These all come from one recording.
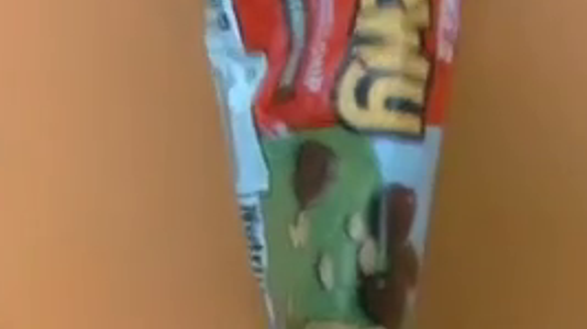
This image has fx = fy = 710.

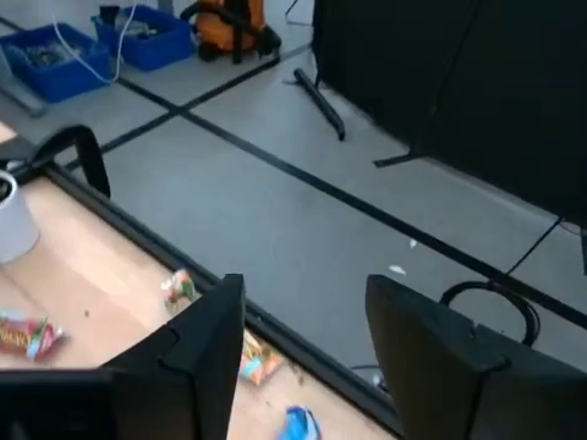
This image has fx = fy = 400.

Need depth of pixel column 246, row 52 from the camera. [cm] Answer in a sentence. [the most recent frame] Pixel column 246, row 52 has a depth from the camera of 270.6 centimeters.
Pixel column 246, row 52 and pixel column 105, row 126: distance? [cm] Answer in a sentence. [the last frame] Pixel column 246, row 52 and pixel column 105, row 126 sit about 116.2 centimeters from each other.
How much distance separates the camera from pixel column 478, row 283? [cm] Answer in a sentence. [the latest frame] Pixel column 478, row 283 sits 127.7 centimeters from the camera.
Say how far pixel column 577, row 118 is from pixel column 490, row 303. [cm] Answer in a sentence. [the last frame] Going straight from pixel column 577, row 118 to pixel column 490, row 303 covers 84.3 centimeters.
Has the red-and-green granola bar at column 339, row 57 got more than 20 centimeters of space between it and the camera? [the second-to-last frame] No.
